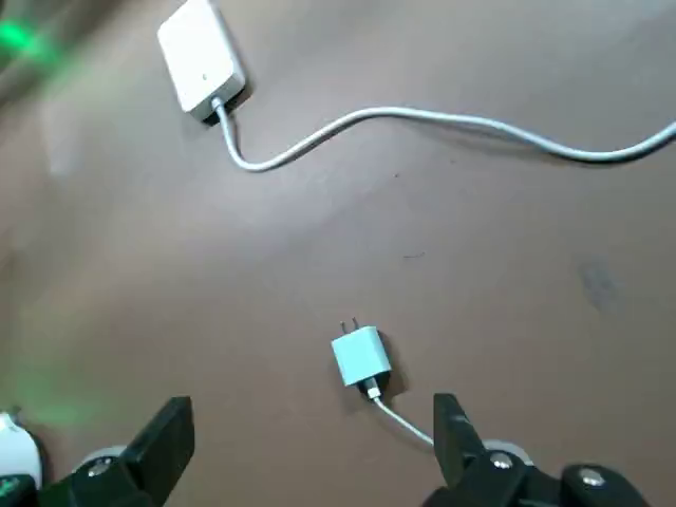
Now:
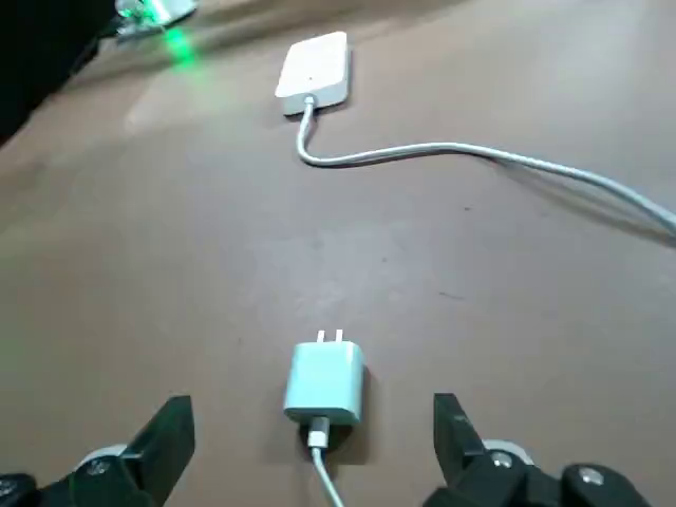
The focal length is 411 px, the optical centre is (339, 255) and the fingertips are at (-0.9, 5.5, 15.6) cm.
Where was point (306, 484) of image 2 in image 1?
[378, 418]
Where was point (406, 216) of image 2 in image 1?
[355, 197]
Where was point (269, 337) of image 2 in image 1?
[303, 333]
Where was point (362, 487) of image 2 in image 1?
[411, 405]
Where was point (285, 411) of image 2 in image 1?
[346, 386]
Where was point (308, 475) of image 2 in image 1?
[377, 412]
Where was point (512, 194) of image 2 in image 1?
[426, 149]
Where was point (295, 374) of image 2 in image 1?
[341, 361]
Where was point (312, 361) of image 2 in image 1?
[347, 349]
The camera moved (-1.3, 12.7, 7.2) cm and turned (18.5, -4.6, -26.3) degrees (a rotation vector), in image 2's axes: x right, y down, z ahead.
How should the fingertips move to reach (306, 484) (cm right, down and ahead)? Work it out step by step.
Match in image 1: (378, 418)
Lens distortion: small
Without the rotation = (378, 418) rotated by (-18.5, 4.6, 26.3) degrees = (294, 607)
Disparity in y = 607 - 484 = 123 px
Pixels from centre = 607 - 255 = 352 px
Depth = (focal length * move down - pixels from centre * move ahead) / disparity = (411 * 12.7 - 352 * 7.2) / 123 = (5219.7 - 2534.4) / 123 = 2685.3 / 123 = 21.8 cm
Right of the camera = (x - centre x) * depth / focal length = (306 - 339) * 21.8 / 411 = -1.8 cm
Down from the camera = (y - centre y) * depth / focal length = (484 - 255) * 21.8 / 411 = 12.1 cm
From the fingertips = (right, down, depth) - fingertips = (-1.8, 12.1, 21.8) - (-0.9, 5.5, 15.6) = (-0.9, 6.6, 6.2) cm
Between the fingers? no
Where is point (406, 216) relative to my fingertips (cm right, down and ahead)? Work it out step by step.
Match in image 1: (355, 197)
Lens distortion: small
Without the rotation = (355, 197) rotated by (-18.5, 4.6, 26.3) degrees = (382, 347)
Disparity in y = 347 - 216 = 131 px
Pixels from centre = 347 - 255 = 92 px
Depth = (focal length * move down - pixels from centre * move ahead) / disparity = (411 * 12.7 - 92 * 7.2) / 131 = (5219.7 - 662.4) / 131 = 4557.3 / 131 = 34.8 cm
Right of the camera = (x - centre x) * depth / focal length = (406 - 339) * 34.8 / 411 = 5.7 cm
Down from the camera = (y - centre y) * depth / focal length = (216 - 255) * 34.8 / 411 = -3.3 cm
From the fingertips = (right, down, depth) - fingertips = (5.7, -3.3, 34.8) - (-0.9, 5.5, 15.6) = (6.6, -8.8, 19.2) cm
Between the fingers? no
